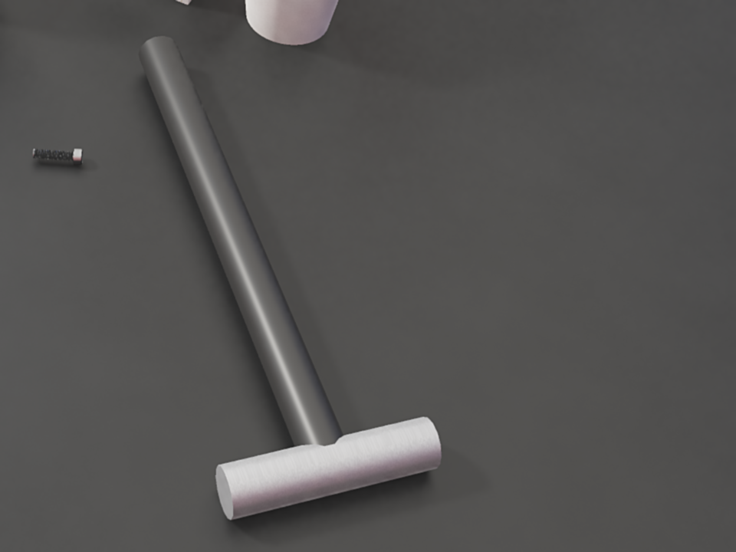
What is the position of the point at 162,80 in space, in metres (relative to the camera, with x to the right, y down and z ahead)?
(-0.123, -0.117, 0.852)

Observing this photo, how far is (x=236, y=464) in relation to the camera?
2.253 ft

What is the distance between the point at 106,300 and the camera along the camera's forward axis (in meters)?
0.768

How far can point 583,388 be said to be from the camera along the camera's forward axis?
2.569 ft

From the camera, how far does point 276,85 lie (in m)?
0.899

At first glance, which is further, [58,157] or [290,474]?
[58,157]

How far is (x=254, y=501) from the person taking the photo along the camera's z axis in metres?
0.681

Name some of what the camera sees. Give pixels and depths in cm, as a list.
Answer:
- hammer [273,333]: 74.1 cm

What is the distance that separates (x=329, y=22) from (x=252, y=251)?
224 millimetres

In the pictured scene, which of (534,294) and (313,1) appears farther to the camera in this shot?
(313,1)

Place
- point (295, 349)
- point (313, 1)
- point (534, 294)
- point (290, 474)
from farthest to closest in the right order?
point (313, 1)
point (534, 294)
point (295, 349)
point (290, 474)

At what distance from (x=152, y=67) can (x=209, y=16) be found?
87 millimetres

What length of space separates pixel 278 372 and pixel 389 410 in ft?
0.213

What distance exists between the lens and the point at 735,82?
97.6 cm

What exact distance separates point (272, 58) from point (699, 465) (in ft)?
1.221

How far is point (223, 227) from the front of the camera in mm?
785

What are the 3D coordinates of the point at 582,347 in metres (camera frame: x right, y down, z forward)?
(0.121, 0.040, 0.802)

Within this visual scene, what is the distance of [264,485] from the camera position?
2.238 ft
